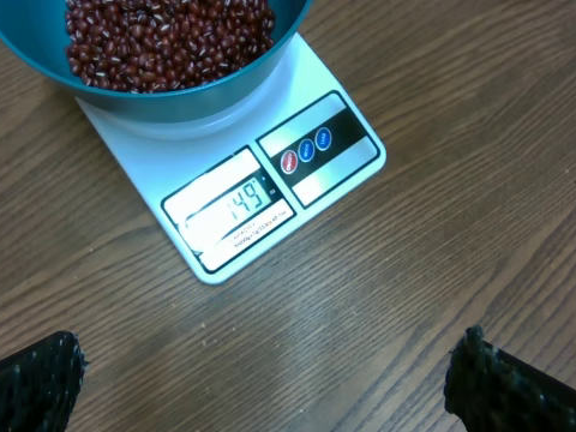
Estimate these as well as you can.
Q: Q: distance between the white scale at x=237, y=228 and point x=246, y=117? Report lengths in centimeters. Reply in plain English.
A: The real-world distance between the white scale at x=237, y=228 and point x=246, y=117 is approximately 7.3 cm.
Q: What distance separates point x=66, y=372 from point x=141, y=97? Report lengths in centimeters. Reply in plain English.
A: The distance separating point x=66, y=372 and point x=141, y=97 is roughly 11.7 cm.
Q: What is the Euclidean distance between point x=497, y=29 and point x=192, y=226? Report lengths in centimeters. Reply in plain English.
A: The direct distance between point x=497, y=29 and point x=192, y=226 works out to 28.9 cm.
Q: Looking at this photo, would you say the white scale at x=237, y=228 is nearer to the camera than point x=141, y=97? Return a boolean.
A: false
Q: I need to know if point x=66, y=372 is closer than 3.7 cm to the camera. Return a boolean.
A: false
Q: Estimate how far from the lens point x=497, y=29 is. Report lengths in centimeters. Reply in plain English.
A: In camera coordinates, point x=497, y=29 has a depth of 32.0 cm.
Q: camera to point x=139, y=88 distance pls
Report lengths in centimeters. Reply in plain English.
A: Looking through the camera, point x=139, y=88 is about 21.8 cm away.
